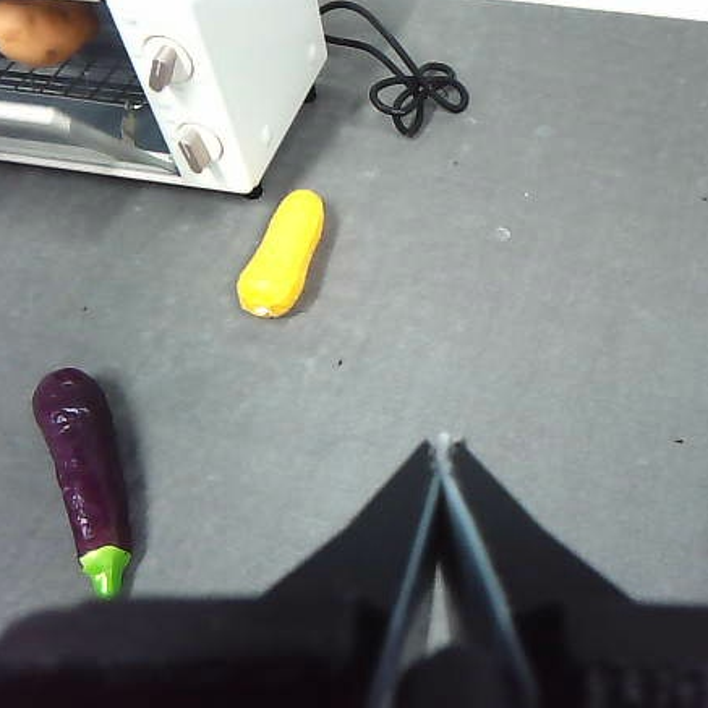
If the purple eggplant at (x=72, y=412) were in the middle of the frame, which direction, left or right, would the camera turn to put the small yellow fruit at (x=269, y=285) there instead?
right
If a person has spotted the orange-brown potato at (x=39, y=31), is looking leftward in the picture the right advice for finding the small yellow fruit at (x=269, y=285)?
no
Suppose the orange-brown potato at (x=39, y=31) gets flicked horizontally so it crosses the whole picture before leaving. Does it go right or left?
right
